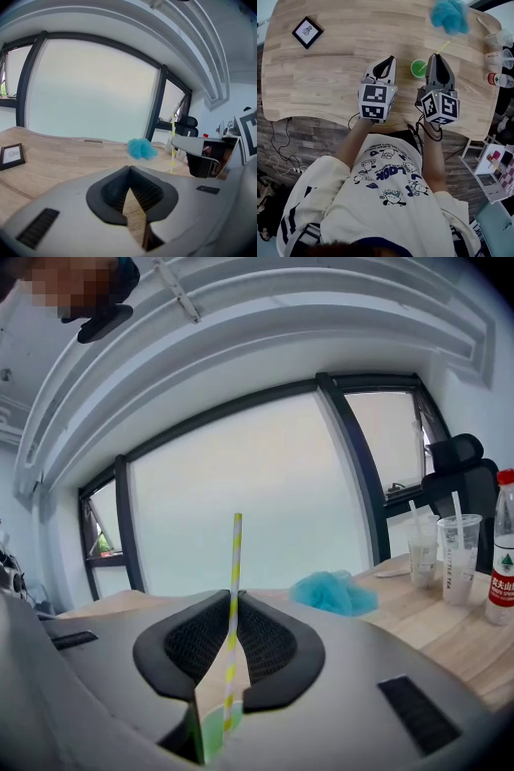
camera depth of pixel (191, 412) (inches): 33
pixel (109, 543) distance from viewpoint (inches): 44
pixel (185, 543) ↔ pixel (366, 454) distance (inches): 47
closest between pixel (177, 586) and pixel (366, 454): pixel (366, 454)
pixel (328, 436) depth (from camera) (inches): 32
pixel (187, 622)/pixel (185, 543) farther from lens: pixel (185, 543)
